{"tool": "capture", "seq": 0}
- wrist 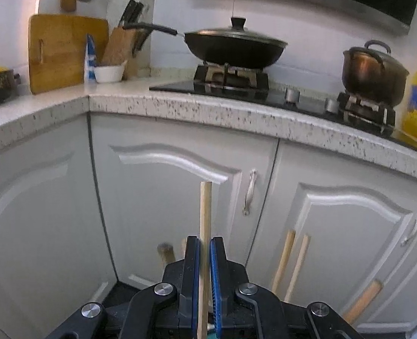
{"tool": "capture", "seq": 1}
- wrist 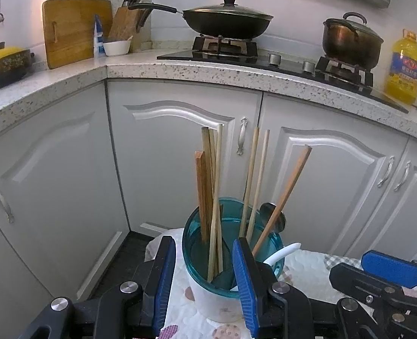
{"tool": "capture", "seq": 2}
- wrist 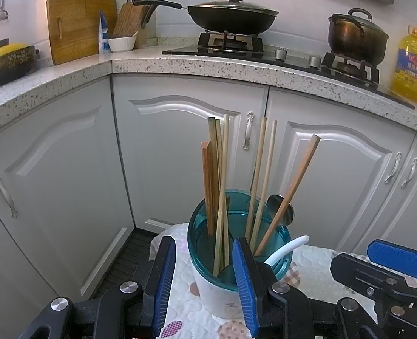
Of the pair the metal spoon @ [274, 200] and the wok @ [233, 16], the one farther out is the wok.
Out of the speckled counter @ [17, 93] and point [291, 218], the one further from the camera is the speckled counter @ [17, 93].
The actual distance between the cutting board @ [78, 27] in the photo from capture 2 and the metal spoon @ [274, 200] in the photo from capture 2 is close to 93.7 centimeters.
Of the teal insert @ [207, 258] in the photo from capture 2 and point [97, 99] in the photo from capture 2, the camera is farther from point [97, 99] in the photo from capture 2.
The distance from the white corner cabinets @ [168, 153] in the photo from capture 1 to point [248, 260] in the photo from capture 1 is 63.9 centimeters.
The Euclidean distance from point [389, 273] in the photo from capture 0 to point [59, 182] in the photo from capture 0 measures 93.2 centimeters.
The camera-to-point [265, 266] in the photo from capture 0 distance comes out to 57.7 centimeters.
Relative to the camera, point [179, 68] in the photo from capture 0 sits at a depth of 98.6 centimeters.
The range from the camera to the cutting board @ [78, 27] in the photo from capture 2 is 68.3 centimeters.
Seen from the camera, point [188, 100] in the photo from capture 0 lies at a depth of 43.1 centimeters.
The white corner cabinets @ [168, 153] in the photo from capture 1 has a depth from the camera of 71.3 centimeters.
